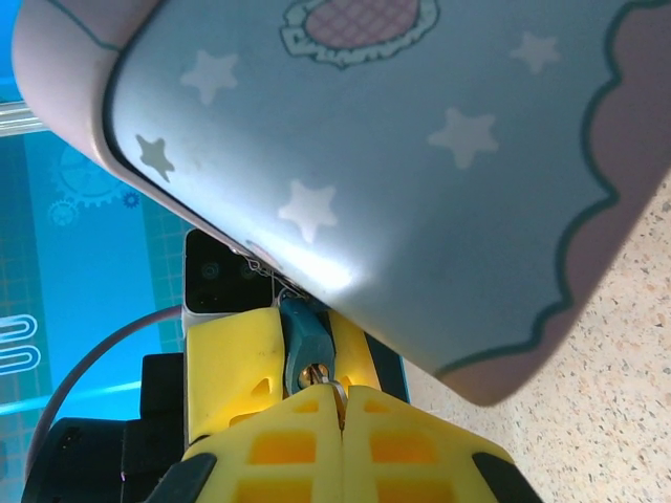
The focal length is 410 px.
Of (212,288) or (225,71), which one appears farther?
(212,288)

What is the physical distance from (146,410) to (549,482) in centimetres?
23.7

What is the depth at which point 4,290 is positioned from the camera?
0.71 m

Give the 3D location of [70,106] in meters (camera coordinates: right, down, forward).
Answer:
(-0.036, -0.020, 0.054)

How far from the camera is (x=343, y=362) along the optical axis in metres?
0.11

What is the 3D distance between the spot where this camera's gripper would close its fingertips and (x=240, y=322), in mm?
39

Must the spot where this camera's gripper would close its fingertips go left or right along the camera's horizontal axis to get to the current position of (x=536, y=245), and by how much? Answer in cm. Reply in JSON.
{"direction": "right", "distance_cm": 1.8}

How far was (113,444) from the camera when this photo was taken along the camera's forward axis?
20.7cm

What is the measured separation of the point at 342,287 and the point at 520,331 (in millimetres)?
19

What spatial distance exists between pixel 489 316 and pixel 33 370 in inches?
34.21

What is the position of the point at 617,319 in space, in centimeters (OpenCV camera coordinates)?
(11.9, 2.7, 17.2)

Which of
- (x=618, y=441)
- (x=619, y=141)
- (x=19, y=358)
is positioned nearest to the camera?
(x=619, y=141)

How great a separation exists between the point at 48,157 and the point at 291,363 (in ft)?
2.74

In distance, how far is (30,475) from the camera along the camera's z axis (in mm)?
189

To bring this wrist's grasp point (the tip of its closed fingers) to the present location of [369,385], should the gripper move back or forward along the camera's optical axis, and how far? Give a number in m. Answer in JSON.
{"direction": "forward", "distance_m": 0.025}

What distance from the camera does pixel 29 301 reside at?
70.8 centimetres

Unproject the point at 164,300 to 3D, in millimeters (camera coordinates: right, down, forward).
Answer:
(-307, 79, 725)

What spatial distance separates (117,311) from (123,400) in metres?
0.15

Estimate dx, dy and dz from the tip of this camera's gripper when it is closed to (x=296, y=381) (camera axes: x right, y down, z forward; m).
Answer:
(-0.012, -0.003, 0.010)

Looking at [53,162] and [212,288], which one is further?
[53,162]

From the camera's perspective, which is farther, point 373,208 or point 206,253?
point 206,253

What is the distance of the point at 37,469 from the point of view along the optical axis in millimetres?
190

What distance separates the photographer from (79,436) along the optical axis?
204 mm

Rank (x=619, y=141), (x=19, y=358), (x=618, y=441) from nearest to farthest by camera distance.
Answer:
(x=619, y=141), (x=618, y=441), (x=19, y=358)

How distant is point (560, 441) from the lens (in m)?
0.23

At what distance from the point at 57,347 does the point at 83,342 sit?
1.75 inches

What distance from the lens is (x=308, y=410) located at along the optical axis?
79mm
